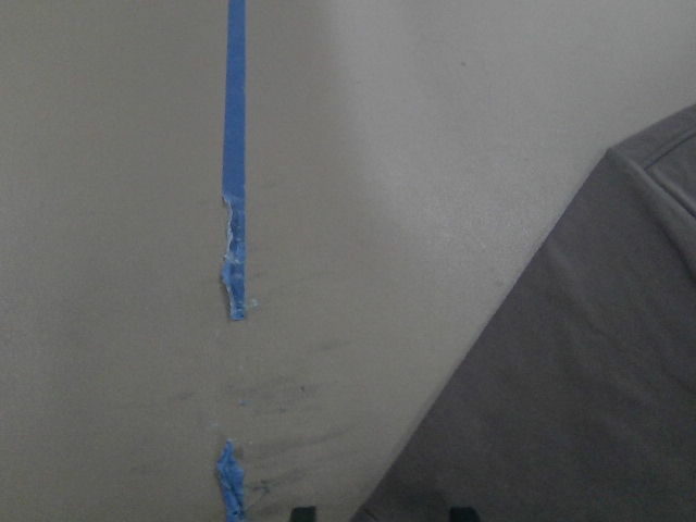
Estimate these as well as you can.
Prompt: What's the depth to the point at <4, 331>? (Unit: m) Number only.
Response: 0.187

Prompt: Check: the point at <3, 199> nearer than 0.36 m to camera?
Response: Yes.

Prompt: Where along the depth axis is the point at <549, 381>, counting from the camera? (Unit: m) Number only.
Response: 0.185

Prompt: please estimate depth for the point at <594, 400>
(Unit: m) Number only.
Response: 0.182

Prompt: Of the point at <49, 282> and the point at <76, 86>, which has the smaller depth?
Response: point at <49, 282>

